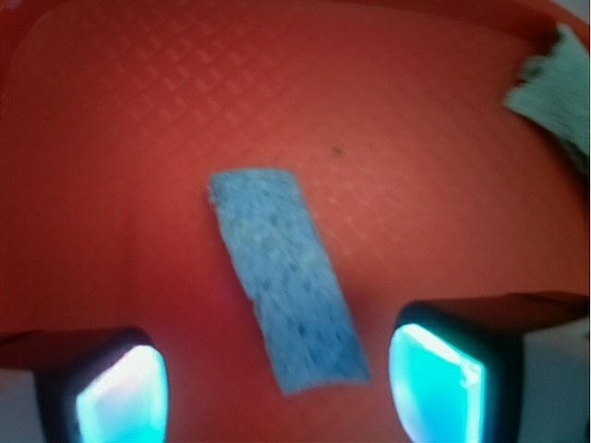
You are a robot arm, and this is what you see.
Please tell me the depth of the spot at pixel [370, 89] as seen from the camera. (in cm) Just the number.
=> 10.6
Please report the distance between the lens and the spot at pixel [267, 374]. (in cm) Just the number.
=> 9.8
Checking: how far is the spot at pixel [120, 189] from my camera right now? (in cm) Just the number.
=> 9.8
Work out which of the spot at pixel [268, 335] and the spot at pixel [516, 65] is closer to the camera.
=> spot at pixel [268, 335]
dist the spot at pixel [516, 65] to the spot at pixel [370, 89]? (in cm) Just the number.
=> 6.5
